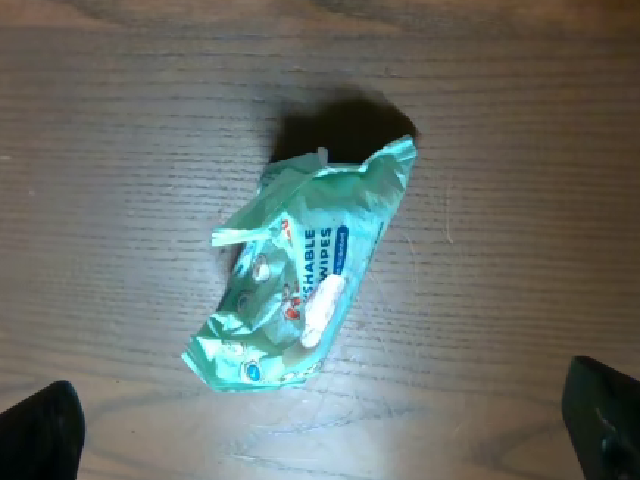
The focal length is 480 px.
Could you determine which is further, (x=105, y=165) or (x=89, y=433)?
(x=89, y=433)

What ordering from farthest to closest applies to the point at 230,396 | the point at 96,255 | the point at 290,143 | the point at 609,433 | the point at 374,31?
the point at 230,396 → the point at 96,255 → the point at 290,143 → the point at 374,31 → the point at 609,433

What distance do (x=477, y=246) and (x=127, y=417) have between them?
0.213m

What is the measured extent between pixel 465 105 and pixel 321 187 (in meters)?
0.066

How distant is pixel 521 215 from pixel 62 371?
24.5 centimetres

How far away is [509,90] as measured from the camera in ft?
0.574

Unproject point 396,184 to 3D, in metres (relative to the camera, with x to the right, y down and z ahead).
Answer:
(0.028, -0.020, 0.175)

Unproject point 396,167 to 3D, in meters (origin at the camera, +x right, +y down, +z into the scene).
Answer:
(0.028, -0.027, 0.175)

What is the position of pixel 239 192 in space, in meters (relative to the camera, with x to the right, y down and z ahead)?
(-0.034, -0.020, 0.200)

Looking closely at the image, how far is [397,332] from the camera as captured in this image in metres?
0.229

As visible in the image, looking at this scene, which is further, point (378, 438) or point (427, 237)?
point (378, 438)

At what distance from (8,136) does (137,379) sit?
5.38 inches

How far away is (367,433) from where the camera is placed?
0.861ft

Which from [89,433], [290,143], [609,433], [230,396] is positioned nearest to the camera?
[609,433]

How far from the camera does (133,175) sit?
0.655 feet

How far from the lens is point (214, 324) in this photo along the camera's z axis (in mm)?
192

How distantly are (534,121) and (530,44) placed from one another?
0.028m

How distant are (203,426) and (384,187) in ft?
0.595

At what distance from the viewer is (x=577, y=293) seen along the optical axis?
0.213 metres

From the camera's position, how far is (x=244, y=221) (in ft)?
0.517

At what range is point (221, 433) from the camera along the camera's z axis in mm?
270

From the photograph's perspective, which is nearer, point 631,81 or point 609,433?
point 609,433

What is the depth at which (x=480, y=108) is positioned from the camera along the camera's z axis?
17.8 centimetres
